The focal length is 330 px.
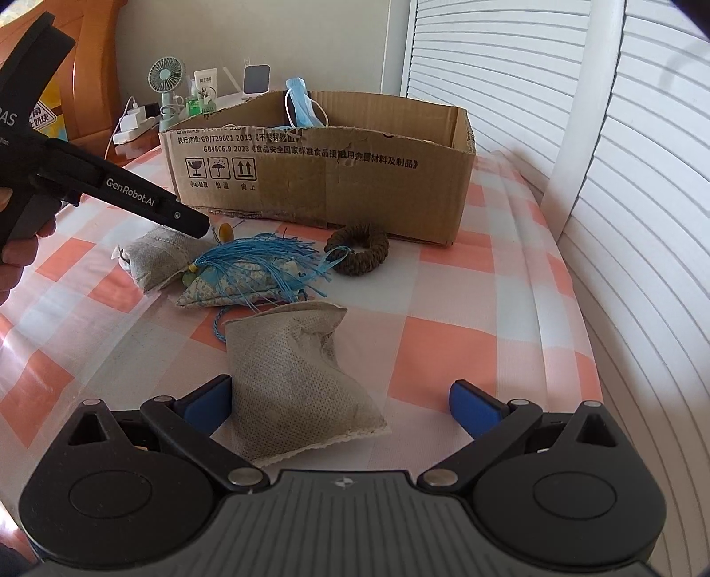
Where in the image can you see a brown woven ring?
(360,253)

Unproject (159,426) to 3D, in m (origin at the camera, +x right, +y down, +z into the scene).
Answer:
(-0.047, 0.031, 0.070)

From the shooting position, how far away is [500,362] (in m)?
0.165

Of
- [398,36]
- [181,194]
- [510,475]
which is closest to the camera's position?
[510,475]

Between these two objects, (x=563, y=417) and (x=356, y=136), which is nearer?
(x=563, y=417)

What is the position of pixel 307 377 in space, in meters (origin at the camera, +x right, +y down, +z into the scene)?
(-0.014, 0.029, 0.130)

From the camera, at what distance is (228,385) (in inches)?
5.13

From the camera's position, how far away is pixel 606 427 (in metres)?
0.063

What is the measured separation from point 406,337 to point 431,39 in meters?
0.842

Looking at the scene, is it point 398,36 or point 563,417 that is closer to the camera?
point 563,417

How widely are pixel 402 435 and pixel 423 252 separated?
14.1cm

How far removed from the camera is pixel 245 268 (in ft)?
0.608

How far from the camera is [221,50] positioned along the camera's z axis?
0.729 m

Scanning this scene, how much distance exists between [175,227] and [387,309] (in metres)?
0.134

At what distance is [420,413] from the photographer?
0.144 m

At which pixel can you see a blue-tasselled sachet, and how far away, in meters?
(253, 275), 0.182 meters

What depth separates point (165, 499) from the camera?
45 millimetres

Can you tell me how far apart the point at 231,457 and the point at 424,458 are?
9.5 centimetres

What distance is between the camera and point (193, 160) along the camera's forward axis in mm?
237
